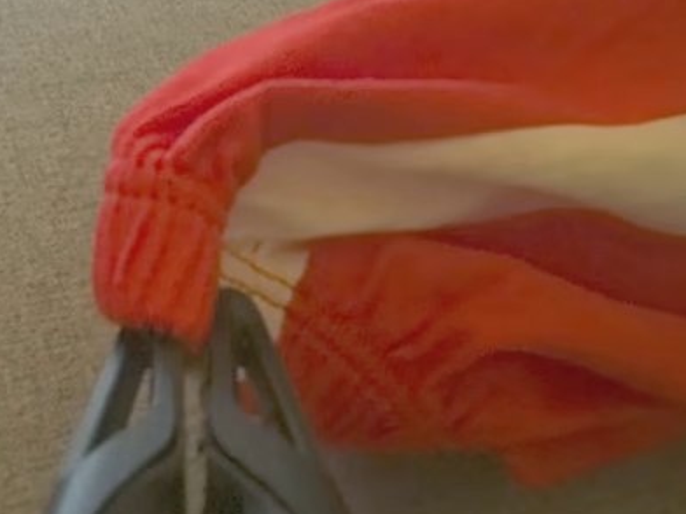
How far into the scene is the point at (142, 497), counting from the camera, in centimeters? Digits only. 7.4
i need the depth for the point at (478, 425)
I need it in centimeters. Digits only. 13.1
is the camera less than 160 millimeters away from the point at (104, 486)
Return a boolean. true
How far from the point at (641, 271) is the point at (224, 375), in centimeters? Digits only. 8.1
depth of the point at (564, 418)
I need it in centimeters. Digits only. 13.7
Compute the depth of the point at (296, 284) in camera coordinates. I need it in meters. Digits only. 0.113
